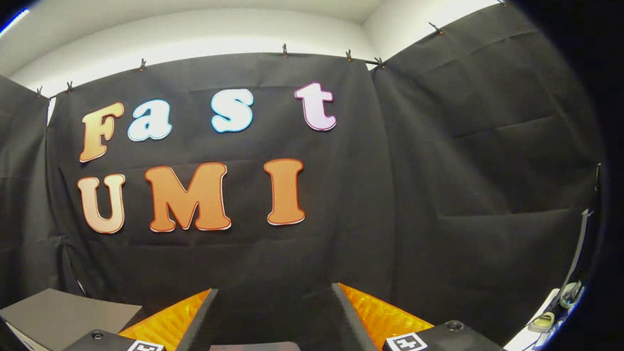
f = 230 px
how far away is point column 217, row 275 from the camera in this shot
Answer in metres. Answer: 0.851 m.
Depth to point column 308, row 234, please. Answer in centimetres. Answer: 96.6 cm.
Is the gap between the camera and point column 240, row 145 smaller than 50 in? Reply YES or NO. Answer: YES.
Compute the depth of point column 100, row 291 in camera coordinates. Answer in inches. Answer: 28.2 in.
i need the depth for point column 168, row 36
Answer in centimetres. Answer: 109.4 cm.
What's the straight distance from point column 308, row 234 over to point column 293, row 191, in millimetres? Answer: 222 mm.
